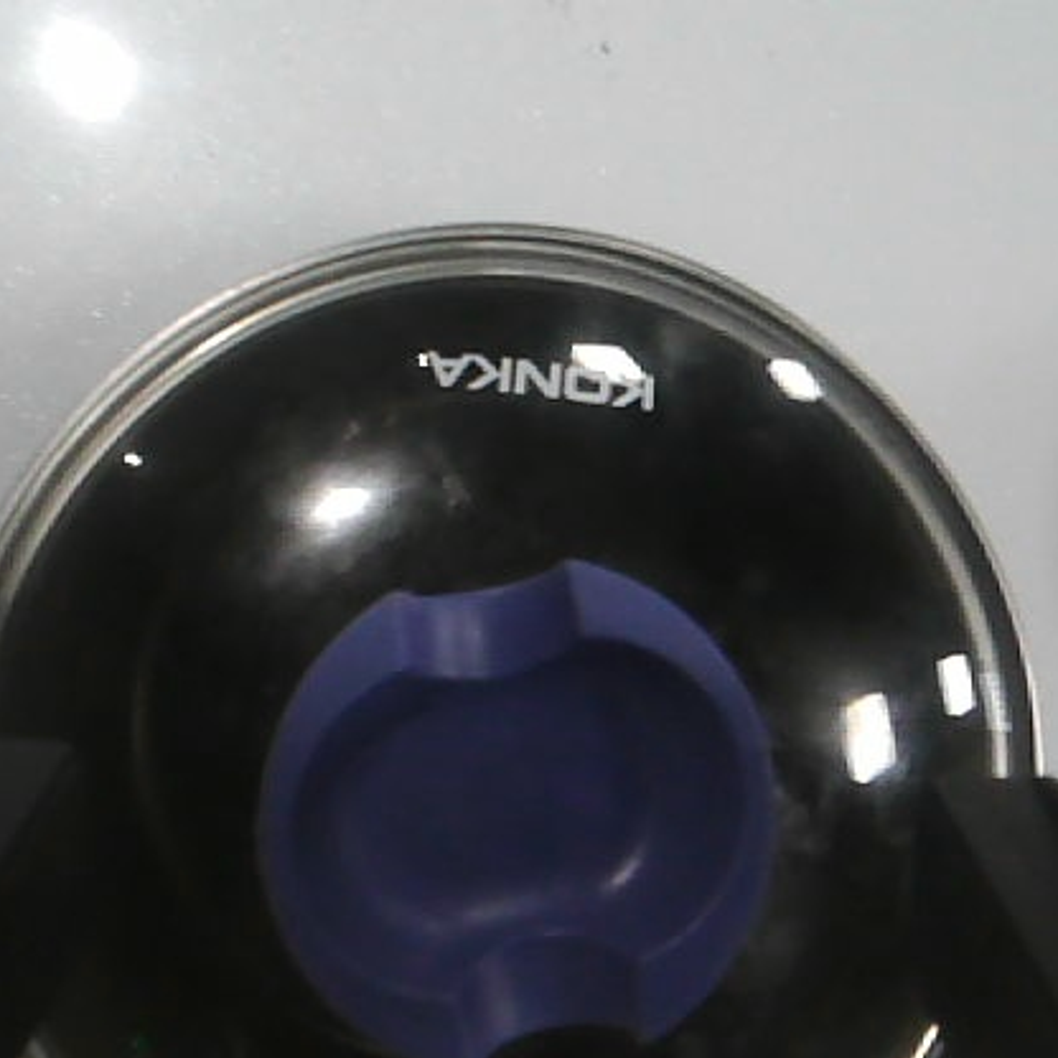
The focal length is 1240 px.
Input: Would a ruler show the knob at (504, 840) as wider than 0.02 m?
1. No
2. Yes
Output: 2
